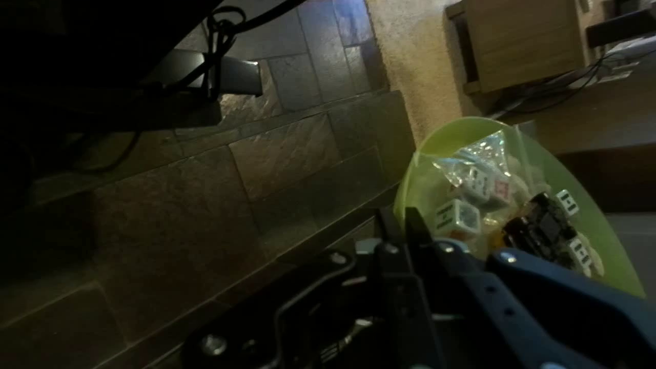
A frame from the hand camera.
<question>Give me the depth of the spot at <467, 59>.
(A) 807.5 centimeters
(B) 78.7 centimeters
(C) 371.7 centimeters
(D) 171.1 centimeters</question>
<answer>(D) 171.1 centimeters</answer>
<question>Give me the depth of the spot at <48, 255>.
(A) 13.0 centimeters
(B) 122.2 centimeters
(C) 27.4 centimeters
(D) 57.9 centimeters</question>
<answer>(D) 57.9 centimeters</answer>
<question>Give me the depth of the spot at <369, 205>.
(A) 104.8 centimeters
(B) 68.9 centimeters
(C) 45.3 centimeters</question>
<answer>(A) 104.8 centimeters</answer>
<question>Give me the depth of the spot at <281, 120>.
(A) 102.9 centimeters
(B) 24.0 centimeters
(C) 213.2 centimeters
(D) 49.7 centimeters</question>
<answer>(A) 102.9 centimeters</answer>
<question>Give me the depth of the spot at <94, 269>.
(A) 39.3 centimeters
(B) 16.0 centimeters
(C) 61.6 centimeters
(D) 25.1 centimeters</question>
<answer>(C) 61.6 centimeters</answer>
